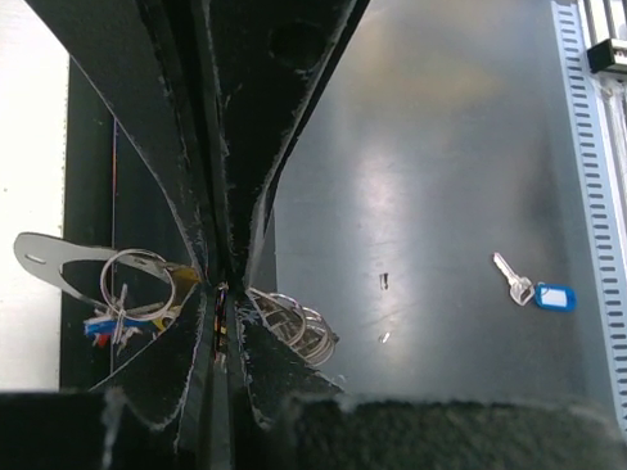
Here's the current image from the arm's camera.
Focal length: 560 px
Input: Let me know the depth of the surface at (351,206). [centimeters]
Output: Around 49.1 cm.
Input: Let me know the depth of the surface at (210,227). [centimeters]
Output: Around 11.5 cm.
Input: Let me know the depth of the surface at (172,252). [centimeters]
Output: Around 41.7 cm.
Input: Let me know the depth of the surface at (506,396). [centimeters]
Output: Around 52.2 cm.
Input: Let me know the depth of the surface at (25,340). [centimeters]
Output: Around 36.2 cm.
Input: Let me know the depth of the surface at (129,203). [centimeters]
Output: Around 41.0 cm.
